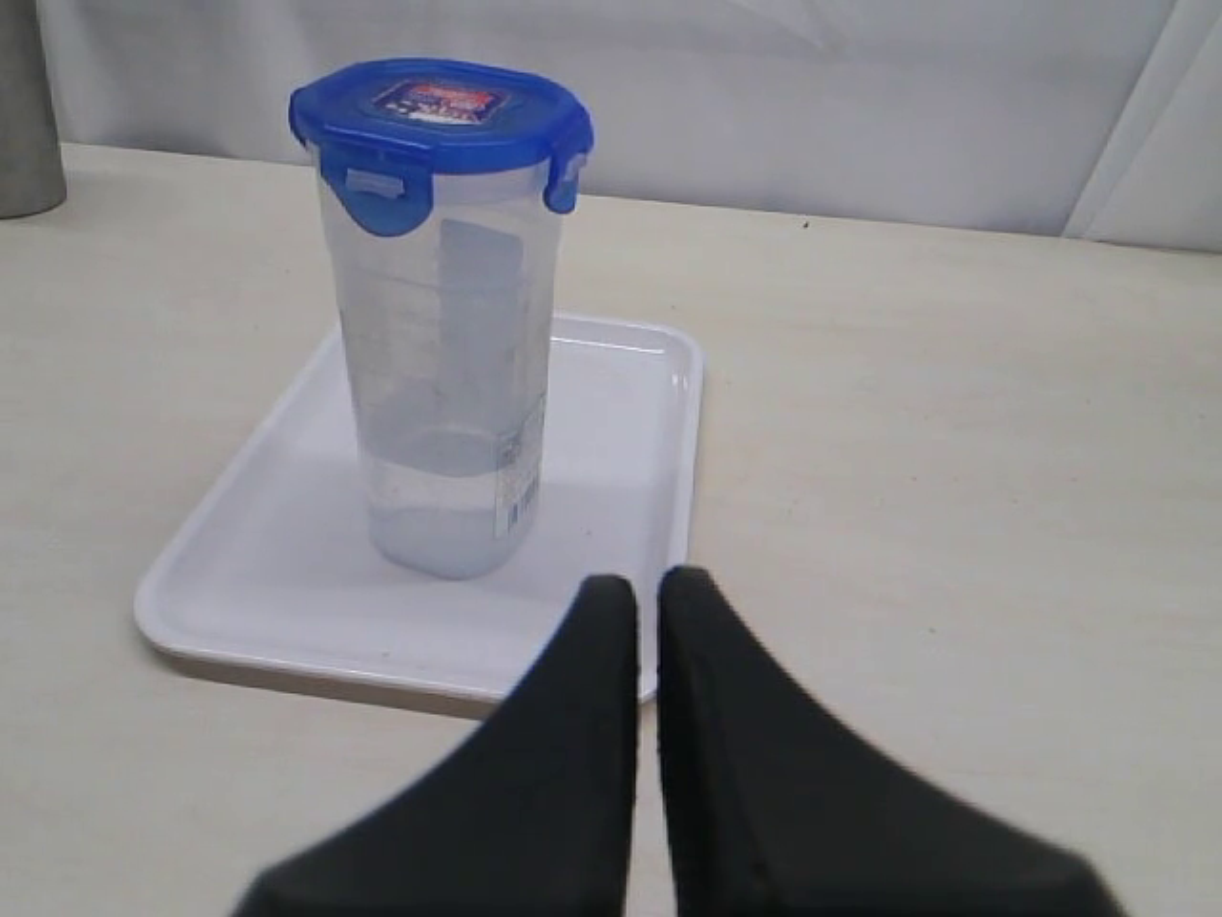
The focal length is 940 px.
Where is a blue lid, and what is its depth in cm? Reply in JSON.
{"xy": [388, 123], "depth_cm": 26.2}
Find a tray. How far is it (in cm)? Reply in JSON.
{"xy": [270, 581], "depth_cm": 37.0}
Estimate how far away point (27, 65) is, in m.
0.569
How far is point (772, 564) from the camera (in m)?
0.402
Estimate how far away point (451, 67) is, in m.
0.312
